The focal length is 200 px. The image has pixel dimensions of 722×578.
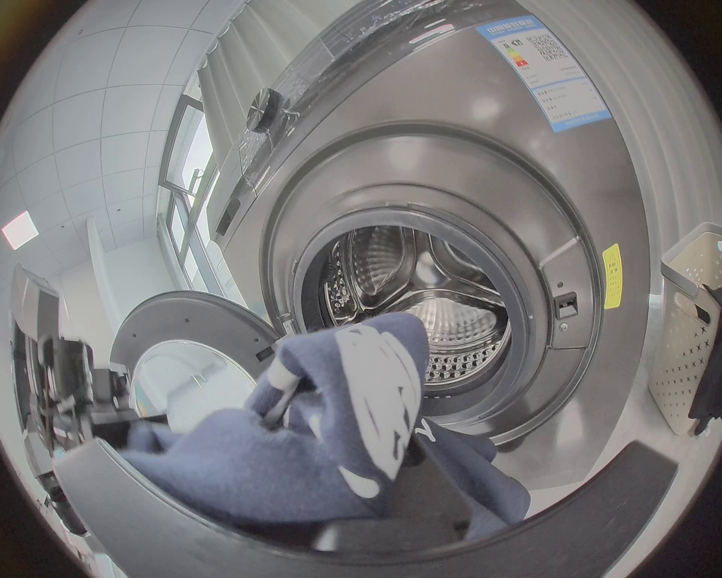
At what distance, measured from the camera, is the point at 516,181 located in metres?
0.112

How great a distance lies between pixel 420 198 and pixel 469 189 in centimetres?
4.2

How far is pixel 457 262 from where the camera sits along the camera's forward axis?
0.418 metres

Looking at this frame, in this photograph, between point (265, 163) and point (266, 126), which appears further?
point (265, 163)

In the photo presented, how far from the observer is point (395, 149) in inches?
5.79

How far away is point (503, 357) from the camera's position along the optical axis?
0.714 feet

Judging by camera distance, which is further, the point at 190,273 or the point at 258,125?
the point at 190,273

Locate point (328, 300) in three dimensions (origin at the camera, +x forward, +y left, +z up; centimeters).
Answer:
(36.8, 6.3, -2.4)

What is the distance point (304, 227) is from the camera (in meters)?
0.234

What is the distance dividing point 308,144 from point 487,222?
19.0 centimetres

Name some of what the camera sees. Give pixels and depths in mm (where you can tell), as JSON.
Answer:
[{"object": "steel drum", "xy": [422, 295], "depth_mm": 504}, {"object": "cloth", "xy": [355, 422]}]

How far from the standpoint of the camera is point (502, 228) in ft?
0.442

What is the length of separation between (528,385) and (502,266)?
14.6cm

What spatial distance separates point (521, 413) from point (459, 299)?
0.313m

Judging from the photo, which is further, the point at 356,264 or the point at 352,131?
the point at 356,264

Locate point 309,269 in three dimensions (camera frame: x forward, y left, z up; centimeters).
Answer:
(25.8, 7.0, 2.6)

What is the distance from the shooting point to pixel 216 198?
0.979 ft

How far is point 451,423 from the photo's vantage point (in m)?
0.230
